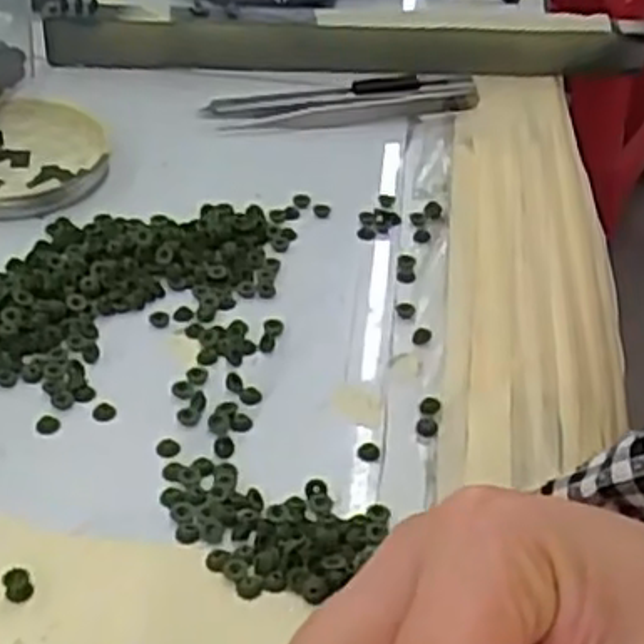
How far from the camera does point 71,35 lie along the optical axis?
510mm

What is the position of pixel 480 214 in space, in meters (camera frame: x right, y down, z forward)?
(0.065, -0.043, 0.424)

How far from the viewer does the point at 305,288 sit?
1.293ft

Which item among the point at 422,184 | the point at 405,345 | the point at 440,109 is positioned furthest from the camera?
the point at 440,109

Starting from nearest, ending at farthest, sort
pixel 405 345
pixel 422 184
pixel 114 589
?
pixel 114 589, pixel 405 345, pixel 422 184

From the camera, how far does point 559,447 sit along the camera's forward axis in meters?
0.331

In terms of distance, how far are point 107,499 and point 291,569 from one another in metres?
0.062

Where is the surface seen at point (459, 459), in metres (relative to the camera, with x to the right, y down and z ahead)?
(0.043, 0.043, 0.323)

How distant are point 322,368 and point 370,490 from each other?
0.187 feet

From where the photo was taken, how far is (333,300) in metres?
0.390

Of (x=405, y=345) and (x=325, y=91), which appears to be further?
(x=325, y=91)

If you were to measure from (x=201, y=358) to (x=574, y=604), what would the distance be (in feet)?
0.654

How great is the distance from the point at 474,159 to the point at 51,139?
7.31 inches

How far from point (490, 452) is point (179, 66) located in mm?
287

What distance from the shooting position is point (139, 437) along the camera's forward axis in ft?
1.081

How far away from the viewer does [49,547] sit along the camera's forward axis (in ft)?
0.970

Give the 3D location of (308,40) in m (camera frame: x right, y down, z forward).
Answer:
(-0.006, -0.134, 0.511)

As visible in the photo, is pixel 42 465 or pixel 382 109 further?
pixel 382 109

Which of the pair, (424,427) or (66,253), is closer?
(424,427)

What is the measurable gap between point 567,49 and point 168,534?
0.341 meters

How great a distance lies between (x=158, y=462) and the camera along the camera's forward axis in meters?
0.321

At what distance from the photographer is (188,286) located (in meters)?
0.388

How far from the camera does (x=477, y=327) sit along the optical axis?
14.41 inches
